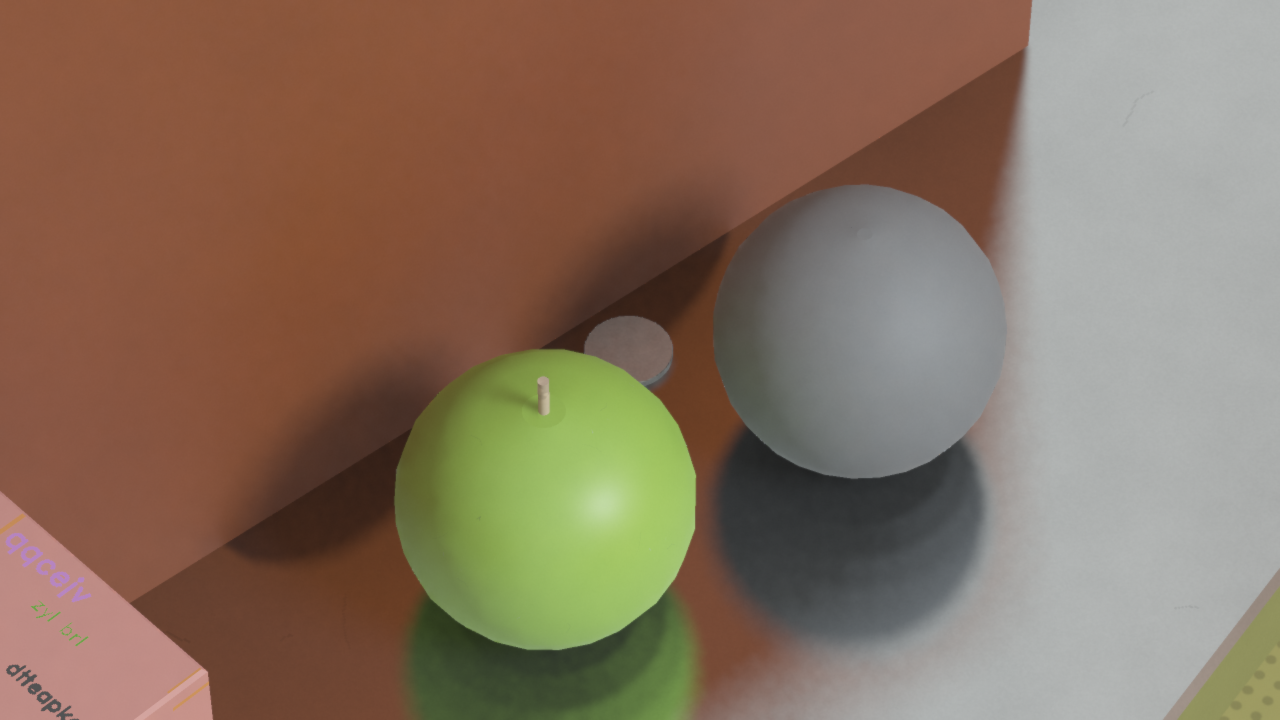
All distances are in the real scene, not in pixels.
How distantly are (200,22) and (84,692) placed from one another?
161mm

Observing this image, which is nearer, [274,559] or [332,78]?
[332,78]

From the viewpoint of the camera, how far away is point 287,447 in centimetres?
115.4

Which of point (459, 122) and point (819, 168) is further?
point (819, 168)

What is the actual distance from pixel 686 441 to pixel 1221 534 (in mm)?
125

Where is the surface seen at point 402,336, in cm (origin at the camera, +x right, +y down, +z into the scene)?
(-5.4, -0.5, 115.7)

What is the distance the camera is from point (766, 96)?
3.925ft

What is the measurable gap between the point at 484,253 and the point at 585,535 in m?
0.089

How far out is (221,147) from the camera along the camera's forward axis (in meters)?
1.067

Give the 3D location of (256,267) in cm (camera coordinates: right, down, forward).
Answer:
(-8.3, -2.0, 110.3)

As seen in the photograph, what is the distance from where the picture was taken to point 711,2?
3.793 feet

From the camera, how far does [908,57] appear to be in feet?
4.029

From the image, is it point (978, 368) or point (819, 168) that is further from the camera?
point (819, 168)

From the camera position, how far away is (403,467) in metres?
1.121

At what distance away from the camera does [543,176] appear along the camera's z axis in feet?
3.789

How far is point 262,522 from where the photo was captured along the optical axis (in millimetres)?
1166

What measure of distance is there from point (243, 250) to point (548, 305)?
0.114m
